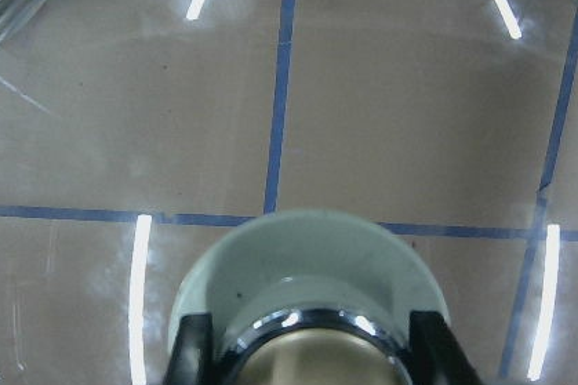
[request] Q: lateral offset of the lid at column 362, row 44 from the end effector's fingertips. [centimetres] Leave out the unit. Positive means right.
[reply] 6.5
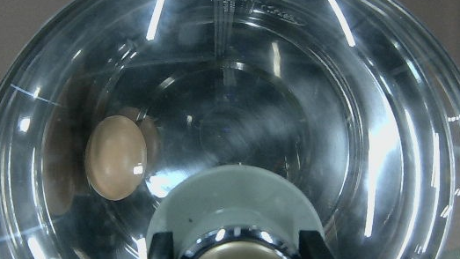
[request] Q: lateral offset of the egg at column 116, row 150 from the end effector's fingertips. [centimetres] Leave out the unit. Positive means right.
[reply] -7.2
